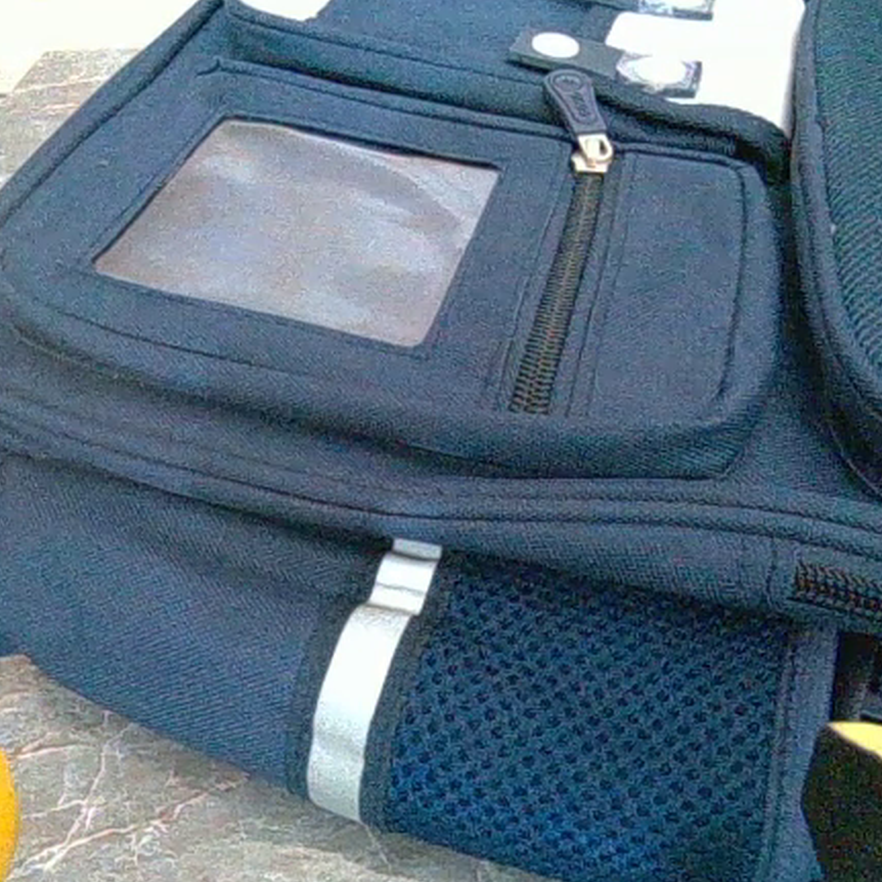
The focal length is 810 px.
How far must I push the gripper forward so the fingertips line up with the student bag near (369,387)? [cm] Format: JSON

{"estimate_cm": 7.8}

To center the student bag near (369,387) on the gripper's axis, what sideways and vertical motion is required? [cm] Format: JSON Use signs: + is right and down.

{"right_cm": -0.8, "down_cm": -1.8}

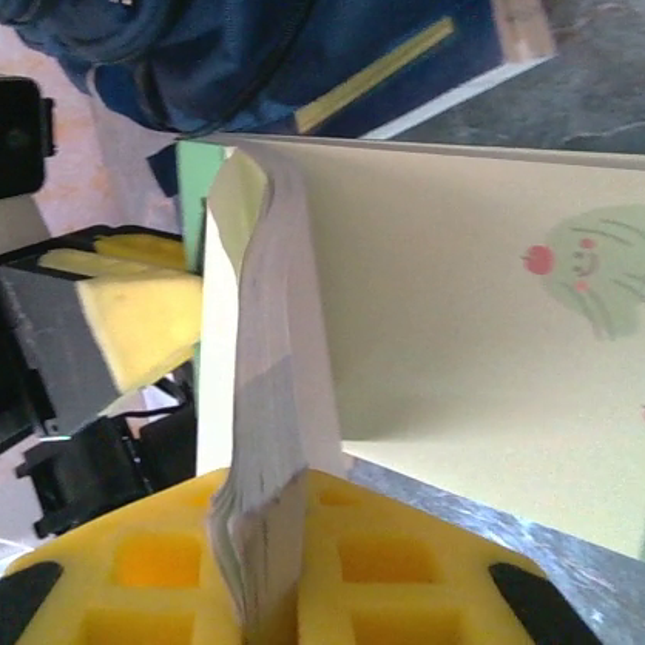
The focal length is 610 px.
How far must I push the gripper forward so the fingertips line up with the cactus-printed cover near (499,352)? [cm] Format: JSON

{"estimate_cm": 4.9}

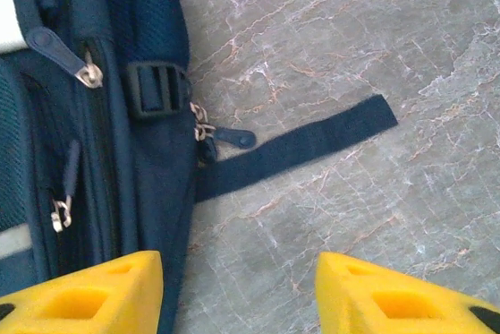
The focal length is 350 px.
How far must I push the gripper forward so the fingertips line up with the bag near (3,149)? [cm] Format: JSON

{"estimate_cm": 6.7}

